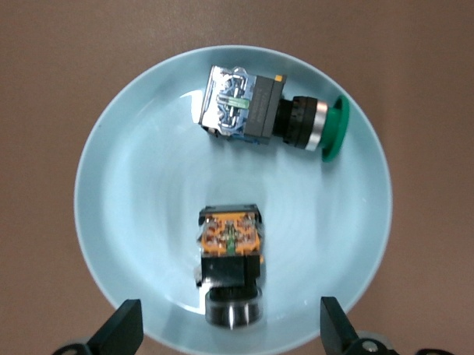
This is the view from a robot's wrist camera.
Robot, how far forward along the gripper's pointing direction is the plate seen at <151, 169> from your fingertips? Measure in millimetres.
About 30 millimetres, forward only.
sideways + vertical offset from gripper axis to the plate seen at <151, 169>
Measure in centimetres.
Go 5.2 centimetres left and 7.3 centimetres up.
